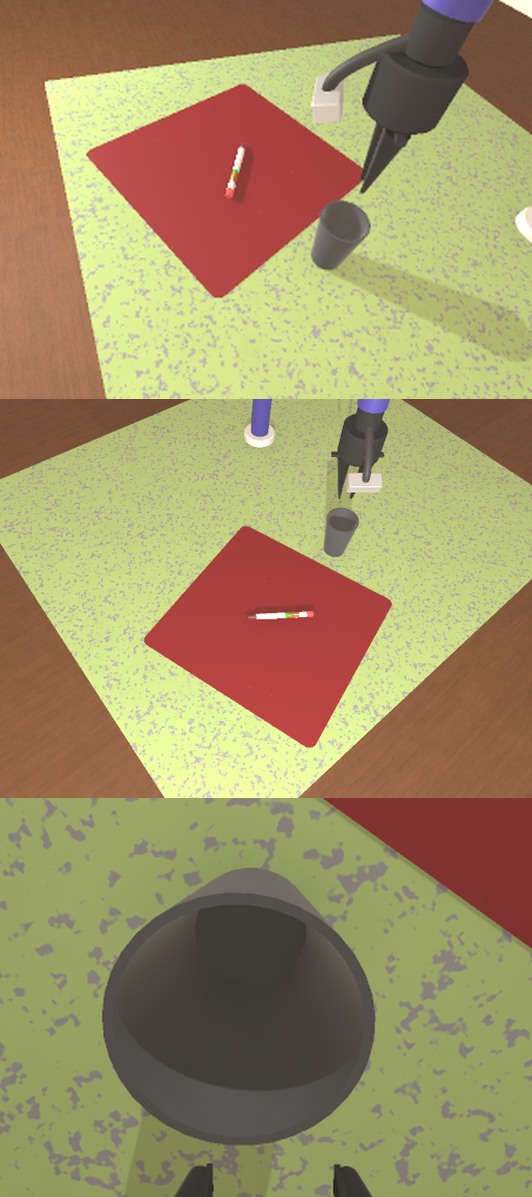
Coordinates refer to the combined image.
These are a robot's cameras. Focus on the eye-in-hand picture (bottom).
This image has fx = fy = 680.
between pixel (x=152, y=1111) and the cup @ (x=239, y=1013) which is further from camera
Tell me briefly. The cup @ (x=239, y=1013) lies farther out.
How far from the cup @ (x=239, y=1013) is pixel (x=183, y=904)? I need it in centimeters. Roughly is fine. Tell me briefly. approx 10 cm
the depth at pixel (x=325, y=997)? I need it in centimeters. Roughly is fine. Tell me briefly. The depth is 23 cm.
